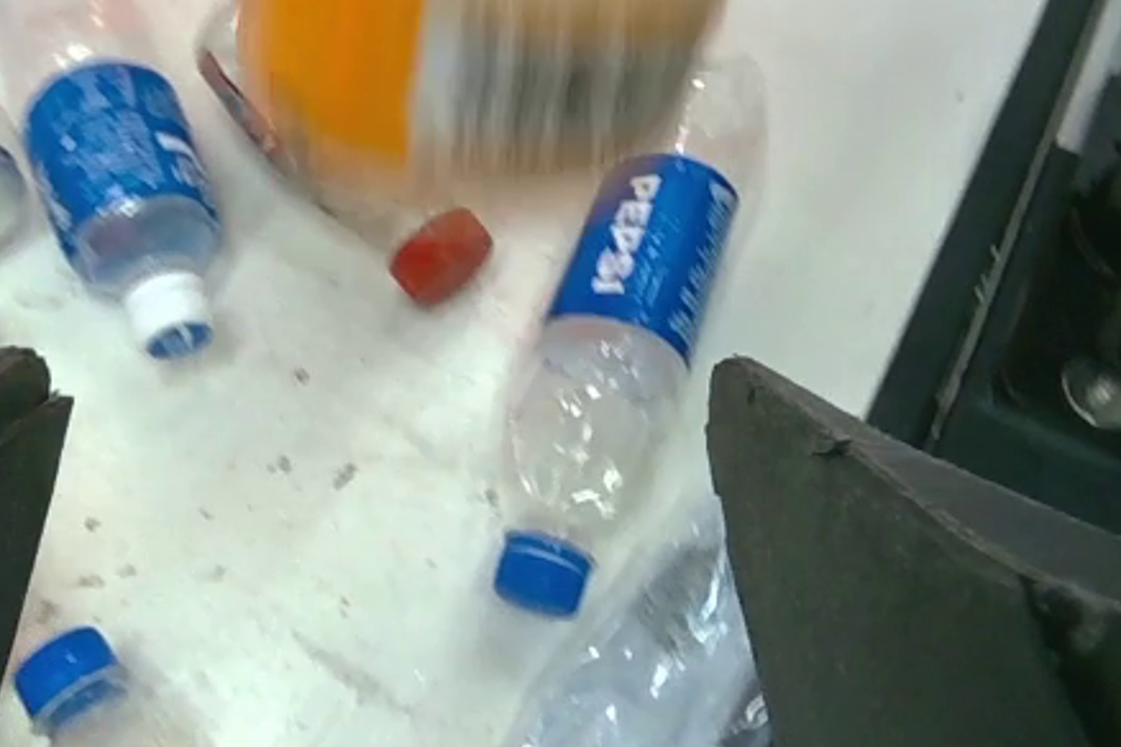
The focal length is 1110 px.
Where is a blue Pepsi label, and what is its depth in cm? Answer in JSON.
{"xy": [641, 267], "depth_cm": 39.6}
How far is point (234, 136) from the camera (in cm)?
49.8
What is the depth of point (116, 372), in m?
0.432
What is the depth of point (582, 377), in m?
0.387
